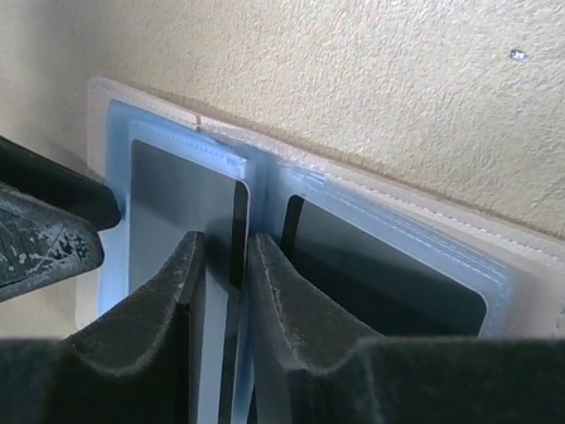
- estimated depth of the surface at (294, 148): 5.5 inches
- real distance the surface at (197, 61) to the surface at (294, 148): 1.6 inches
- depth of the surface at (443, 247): 4.6 inches
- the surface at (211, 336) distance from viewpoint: 6.2 inches
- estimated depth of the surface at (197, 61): 6.0 inches
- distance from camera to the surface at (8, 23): 8.4 inches
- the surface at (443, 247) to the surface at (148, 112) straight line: 3.9 inches
